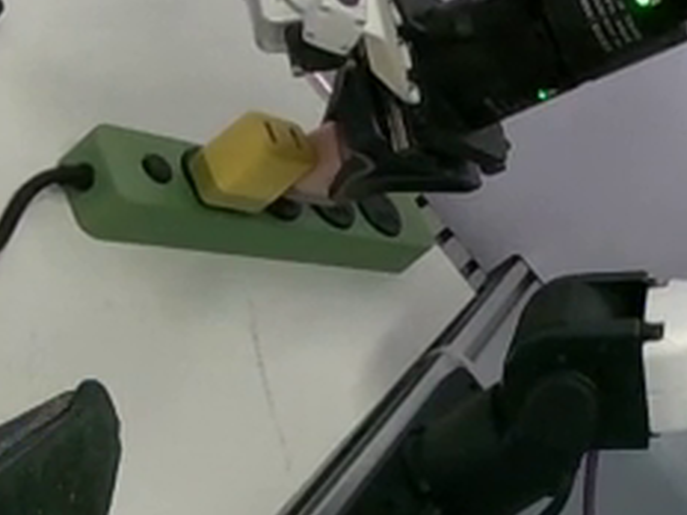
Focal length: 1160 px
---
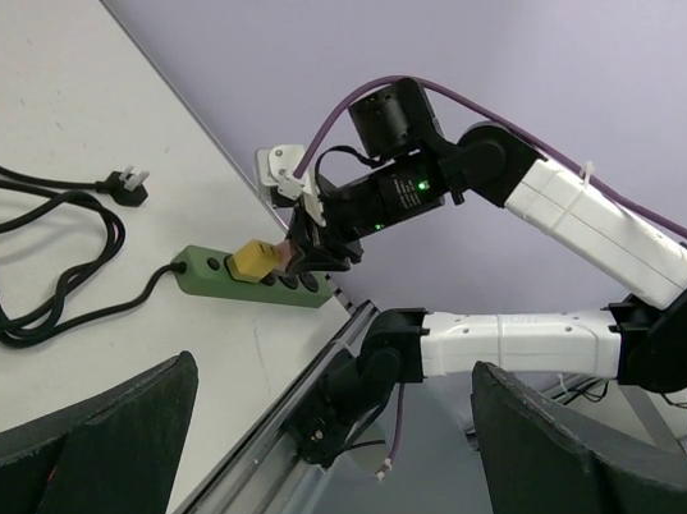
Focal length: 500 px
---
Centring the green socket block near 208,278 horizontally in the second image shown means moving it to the right.
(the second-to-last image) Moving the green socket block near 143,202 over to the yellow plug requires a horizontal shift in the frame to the right.
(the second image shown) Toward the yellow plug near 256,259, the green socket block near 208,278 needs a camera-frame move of 1.9in right, 0.8in up and 0.6in forward.
